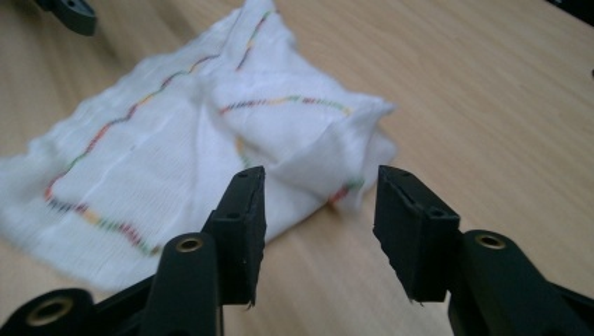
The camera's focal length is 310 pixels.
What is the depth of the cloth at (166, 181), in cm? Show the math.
Actual size ≈ 18.7 cm
Edges: (37, 256), (338, 83)
Size in pixels = √((338 − 37)² + (256 − 83)²) = 347 px
Depth = focal length × actual size / size in pixels = 310 × 18.7 / 347 = 16.7 cm
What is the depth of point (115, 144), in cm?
18.6
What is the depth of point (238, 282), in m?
0.072
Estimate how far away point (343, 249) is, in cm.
16.7
